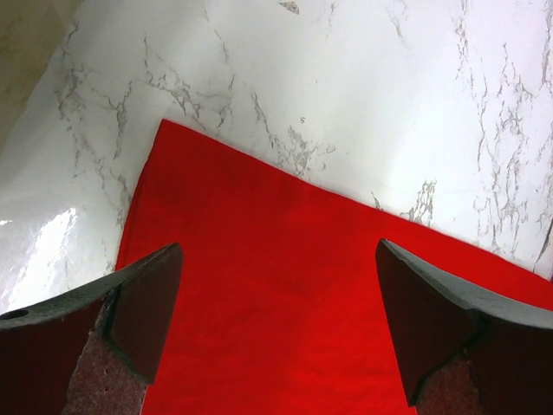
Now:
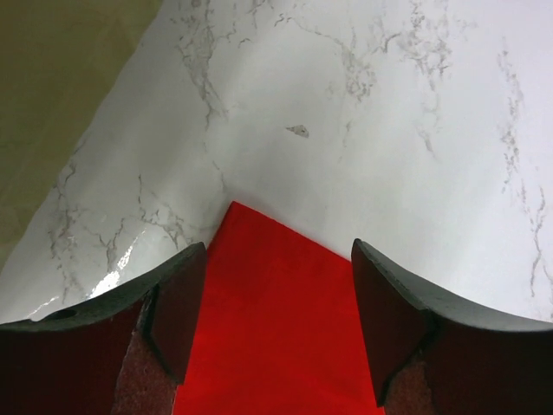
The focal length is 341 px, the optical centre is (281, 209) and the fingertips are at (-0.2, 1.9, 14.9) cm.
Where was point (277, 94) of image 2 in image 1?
out of view
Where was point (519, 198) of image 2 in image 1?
[469, 85]
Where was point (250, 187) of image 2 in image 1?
[248, 60]
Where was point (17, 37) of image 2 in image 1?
out of view
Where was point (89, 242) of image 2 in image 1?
[98, 104]
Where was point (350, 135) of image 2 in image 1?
[334, 15]
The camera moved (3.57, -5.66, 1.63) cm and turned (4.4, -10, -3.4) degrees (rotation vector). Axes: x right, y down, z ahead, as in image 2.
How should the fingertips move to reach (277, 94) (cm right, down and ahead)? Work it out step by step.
Same point in image 1: out of view, so can't triangulate
Estimated depth: about 17.2 cm
Right of the camera = (x - centre x) * depth / focal length = (277 - 281) * 17.2 / 341 = -0.2 cm
Down from the camera = (y - centre y) * depth / focal length = (94 - 209) * 17.2 / 341 = -5.8 cm
Offset = (right, down, depth) - fingertips = (-0.2, -5.8, 17.2) - (-0.2, 1.9, 14.9) = (0.0, -7.7, 2.3) cm
Between the fingers? no
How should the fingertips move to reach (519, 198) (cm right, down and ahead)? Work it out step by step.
Same point in image 1: (469, 85)
Lens distortion: small
Without the rotation = (469, 85) rotated by (-4.4, 10, 3.4) degrees = (557, 115)
Disparity in y = 115 - 198 = -83 px
Pixels from centre = 115 - 209 = -94 px
Depth = (focal length * move down - pixels from centre * move ahead) / disparity = (341 * (-5.66) - (-94) * 1.63) / (-83) = (-1930.06 - (-153.22)) / (-83) = -1776.84 / (-83) = 21.4 cm
Right of the camera: about 15.2 cm
Down from the camera: about -0.7 cm
Offset = (right, down, depth) - fingertips = (15.2, -0.7, 21.4) - (-0.2, 1.9, 14.9) = (15.4, -2.6, 6.5) cm
Between the fingers? no
